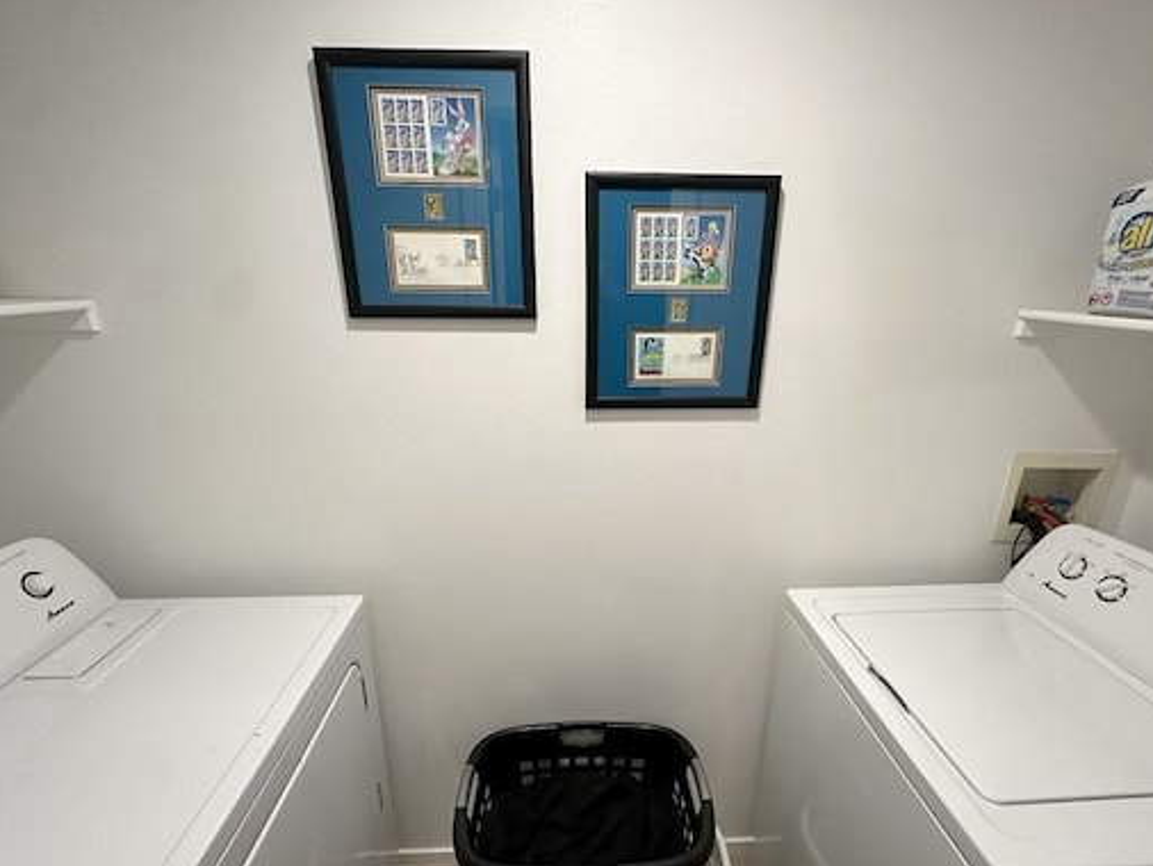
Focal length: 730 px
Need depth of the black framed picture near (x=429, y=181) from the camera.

115.3 cm

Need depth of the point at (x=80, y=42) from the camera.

108.4 cm

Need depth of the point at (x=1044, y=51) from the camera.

115.2 cm

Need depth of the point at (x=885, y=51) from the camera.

114.2 cm

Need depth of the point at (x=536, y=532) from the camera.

140.6 cm

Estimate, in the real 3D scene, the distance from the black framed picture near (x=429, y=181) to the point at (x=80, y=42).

53.7 cm

